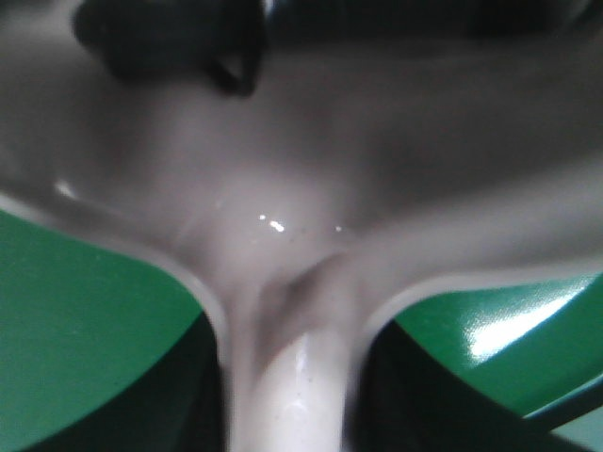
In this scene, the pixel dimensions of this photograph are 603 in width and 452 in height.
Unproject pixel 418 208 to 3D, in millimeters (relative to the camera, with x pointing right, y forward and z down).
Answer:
(37, 132, 1)

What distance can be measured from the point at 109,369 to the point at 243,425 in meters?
0.183

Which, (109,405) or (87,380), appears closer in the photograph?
(109,405)

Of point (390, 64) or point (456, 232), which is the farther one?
point (456, 232)

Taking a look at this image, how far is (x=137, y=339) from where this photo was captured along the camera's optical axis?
22.5cm

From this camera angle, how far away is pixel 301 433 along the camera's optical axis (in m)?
0.083

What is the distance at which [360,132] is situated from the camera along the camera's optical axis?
0.119m

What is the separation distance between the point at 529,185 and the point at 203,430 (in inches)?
3.80

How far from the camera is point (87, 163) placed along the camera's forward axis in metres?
0.130

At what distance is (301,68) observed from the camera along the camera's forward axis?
4.41 inches

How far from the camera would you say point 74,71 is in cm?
11.5

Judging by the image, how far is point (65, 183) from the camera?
13.4 cm

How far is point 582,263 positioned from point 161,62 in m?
0.132

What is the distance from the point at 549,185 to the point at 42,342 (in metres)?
0.239

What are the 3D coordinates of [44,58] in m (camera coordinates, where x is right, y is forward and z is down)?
(-0.059, 0.112, -0.035)

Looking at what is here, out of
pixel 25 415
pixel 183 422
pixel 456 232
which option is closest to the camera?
pixel 183 422

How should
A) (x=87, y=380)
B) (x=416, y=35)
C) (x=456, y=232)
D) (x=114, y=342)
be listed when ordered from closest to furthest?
(x=416, y=35) → (x=456, y=232) → (x=114, y=342) → (x=87, y=380)

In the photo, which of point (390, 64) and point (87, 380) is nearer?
point (390, 64)

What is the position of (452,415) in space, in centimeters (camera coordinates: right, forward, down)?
(2.3, 6.5, 2.9)

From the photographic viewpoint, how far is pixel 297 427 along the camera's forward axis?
8.3cm

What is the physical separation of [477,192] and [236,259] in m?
0.069

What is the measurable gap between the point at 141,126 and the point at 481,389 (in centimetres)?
17.6

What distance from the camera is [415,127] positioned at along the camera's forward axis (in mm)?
118
